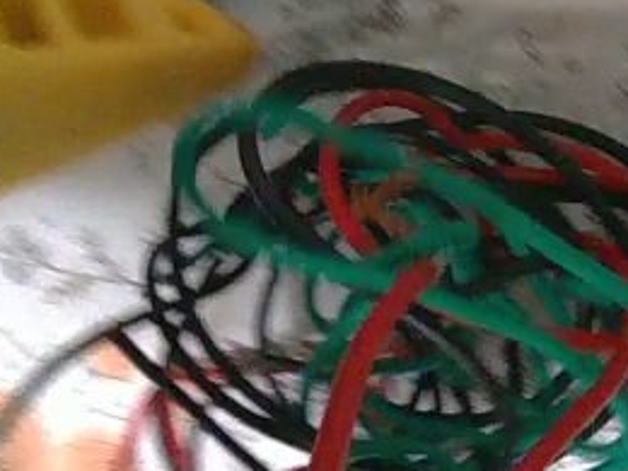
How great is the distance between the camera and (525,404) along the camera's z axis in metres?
0.17

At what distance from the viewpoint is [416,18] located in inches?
8.52

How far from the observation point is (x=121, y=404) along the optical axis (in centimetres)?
26.4

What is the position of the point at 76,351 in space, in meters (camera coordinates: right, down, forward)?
(-0.070, 0.034, 0.272)

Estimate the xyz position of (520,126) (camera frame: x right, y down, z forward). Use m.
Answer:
(0.038, -0.020, 0.175)

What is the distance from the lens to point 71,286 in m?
0.27

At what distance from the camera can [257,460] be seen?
233 mm

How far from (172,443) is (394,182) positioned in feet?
0.40

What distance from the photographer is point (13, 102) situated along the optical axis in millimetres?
134

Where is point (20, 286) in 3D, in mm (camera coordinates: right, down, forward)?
(-89, 15, 282)

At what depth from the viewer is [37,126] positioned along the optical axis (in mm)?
144

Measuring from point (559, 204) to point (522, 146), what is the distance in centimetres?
1.4

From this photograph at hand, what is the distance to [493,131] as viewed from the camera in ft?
0.59

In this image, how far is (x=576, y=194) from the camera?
179 mm
